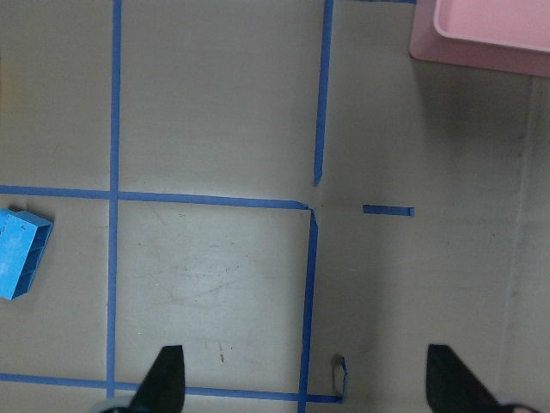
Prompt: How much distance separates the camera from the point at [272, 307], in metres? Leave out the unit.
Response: 0.485

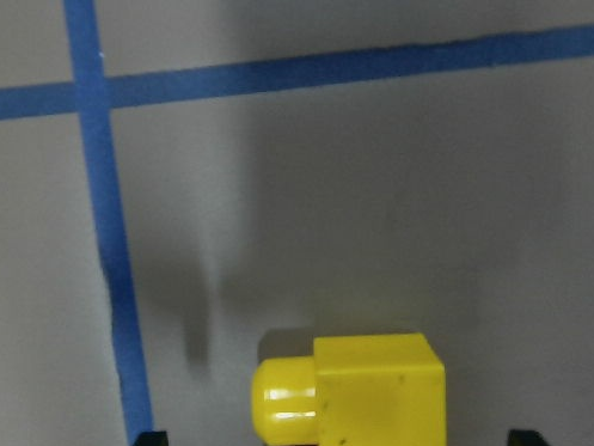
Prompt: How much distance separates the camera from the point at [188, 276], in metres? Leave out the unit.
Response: 0.172

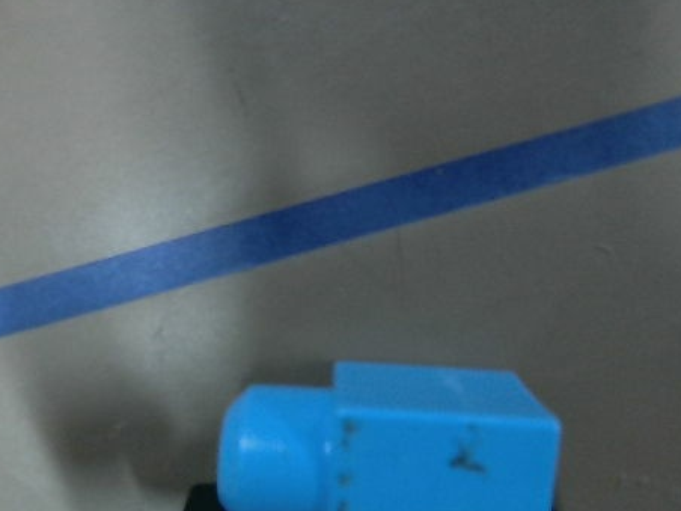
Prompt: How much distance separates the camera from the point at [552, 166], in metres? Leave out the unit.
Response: 0.145

